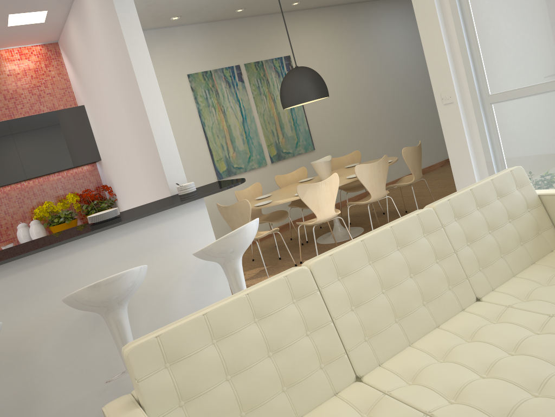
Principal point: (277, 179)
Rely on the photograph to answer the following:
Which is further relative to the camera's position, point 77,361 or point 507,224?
point 77,361

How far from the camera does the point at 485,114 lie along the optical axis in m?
4.57

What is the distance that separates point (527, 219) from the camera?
264 cm

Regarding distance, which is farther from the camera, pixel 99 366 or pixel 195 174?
pixel 195 174

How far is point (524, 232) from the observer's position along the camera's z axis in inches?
102

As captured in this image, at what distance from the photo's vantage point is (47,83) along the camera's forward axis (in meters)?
5.65

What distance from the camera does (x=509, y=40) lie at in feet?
13.8

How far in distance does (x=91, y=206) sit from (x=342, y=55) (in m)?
4.68

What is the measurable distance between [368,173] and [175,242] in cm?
269

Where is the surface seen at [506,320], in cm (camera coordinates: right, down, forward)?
(99, 61, 208)

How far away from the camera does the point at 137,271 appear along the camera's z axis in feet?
8.20

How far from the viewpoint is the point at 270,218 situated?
238 inches

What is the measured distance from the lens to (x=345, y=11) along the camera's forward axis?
26.3 feet

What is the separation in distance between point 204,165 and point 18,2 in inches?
118

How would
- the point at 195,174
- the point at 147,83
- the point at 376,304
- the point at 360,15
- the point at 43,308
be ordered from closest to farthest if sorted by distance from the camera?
the point at 376,304
the point at 43,308
the point at 147,83
the point at 195,174
the point at 360,15

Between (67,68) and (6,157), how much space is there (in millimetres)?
1311

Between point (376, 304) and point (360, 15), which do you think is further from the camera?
point (360, 15)

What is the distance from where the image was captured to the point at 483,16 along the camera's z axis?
432 cm

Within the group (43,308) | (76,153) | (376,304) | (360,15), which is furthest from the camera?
(360,15)

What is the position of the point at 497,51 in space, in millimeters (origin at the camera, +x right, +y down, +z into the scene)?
(1974, -1155, 4310)

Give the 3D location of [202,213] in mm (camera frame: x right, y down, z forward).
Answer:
(-510, 227, 3258)

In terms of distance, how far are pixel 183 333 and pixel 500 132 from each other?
3.85m

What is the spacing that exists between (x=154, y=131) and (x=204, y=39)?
3.33 metres
